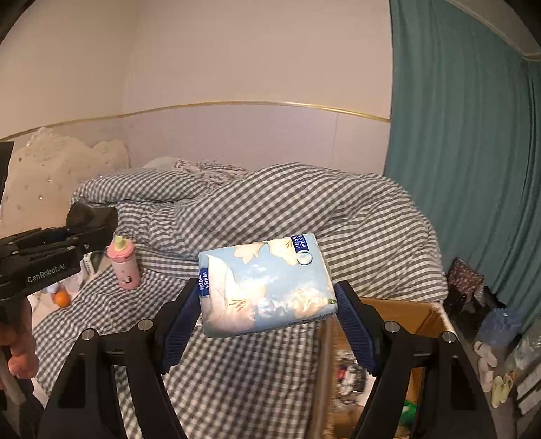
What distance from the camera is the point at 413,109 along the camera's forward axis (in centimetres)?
101.7

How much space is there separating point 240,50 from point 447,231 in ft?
6.486

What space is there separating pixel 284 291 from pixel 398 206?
562 millimetres

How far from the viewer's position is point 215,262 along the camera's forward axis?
0.114 metres

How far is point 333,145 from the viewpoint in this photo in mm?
1204

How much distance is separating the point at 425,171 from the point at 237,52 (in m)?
1.455

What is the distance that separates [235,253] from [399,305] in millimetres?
377

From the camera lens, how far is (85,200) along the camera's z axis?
569 millimetres

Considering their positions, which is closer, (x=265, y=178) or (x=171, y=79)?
(x=265, y=178)

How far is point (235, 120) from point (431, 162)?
132.8 cm

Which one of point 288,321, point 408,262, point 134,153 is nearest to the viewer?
point 288,321

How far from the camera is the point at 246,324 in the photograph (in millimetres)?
98

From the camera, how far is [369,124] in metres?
1.104

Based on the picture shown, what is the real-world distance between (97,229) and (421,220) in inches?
29.51

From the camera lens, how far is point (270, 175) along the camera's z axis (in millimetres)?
528

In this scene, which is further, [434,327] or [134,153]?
[134,153]

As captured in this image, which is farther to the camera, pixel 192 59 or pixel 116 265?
pixel 192 59

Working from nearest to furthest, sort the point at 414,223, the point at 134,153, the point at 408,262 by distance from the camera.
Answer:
the point at 408,262 < the point at 414,223 < the point at 134,153

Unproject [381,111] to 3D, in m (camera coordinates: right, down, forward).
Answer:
(0.662, -0.649, 1.056)

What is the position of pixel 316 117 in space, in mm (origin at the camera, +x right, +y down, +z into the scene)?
(273, -607, 1164)

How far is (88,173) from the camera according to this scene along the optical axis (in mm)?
1130

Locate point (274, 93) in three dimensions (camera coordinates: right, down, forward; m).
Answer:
(0.025, -0.765, 1.163)

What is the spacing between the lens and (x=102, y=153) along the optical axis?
1.243 metres
